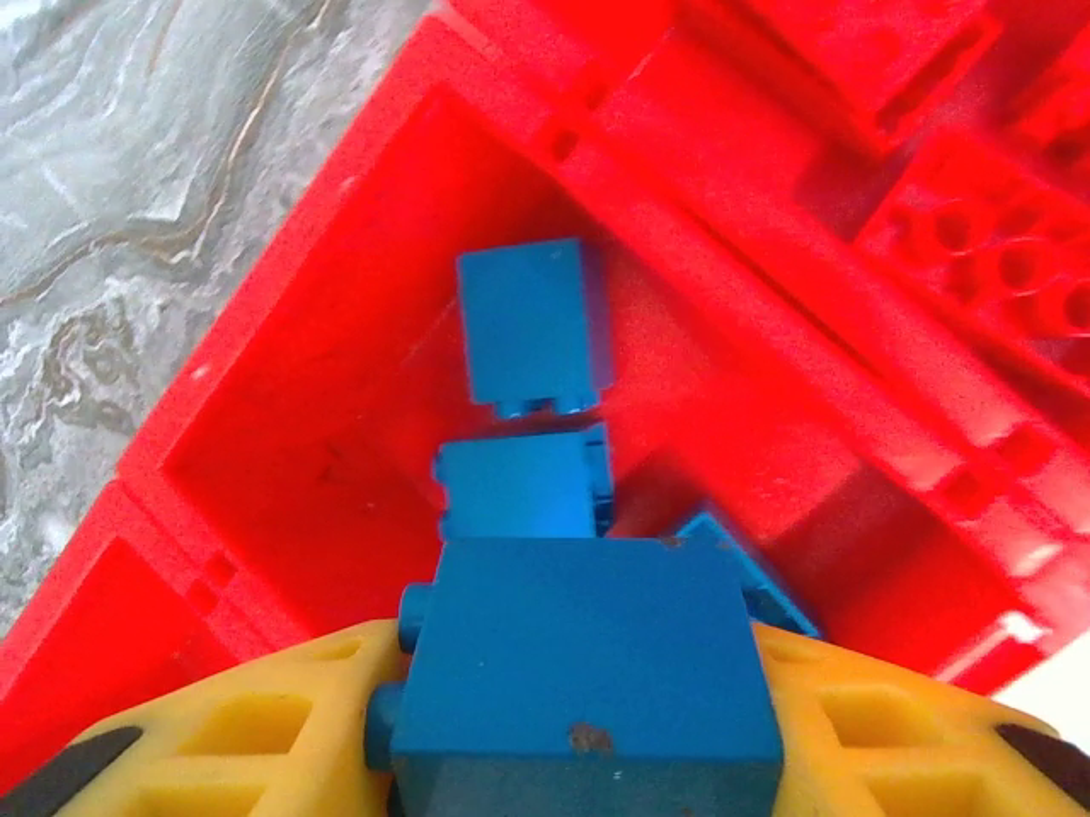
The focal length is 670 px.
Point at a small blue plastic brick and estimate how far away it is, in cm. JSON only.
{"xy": [585, 681], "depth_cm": 6.5}
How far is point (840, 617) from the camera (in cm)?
18.0
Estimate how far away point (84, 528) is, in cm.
15.1
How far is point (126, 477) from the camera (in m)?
0.145
